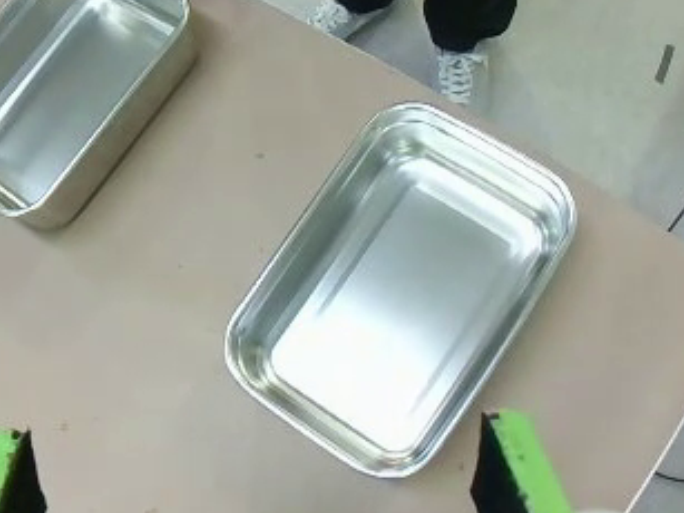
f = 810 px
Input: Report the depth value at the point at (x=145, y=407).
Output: Seen from the camera, the point at (x=145, y=407) lies at a depth of 467 mm.
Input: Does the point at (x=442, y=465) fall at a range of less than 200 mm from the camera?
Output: No
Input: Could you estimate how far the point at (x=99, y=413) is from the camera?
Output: As far as I can tell, the point at (x=99, y=413) is 469 mm from the camera.
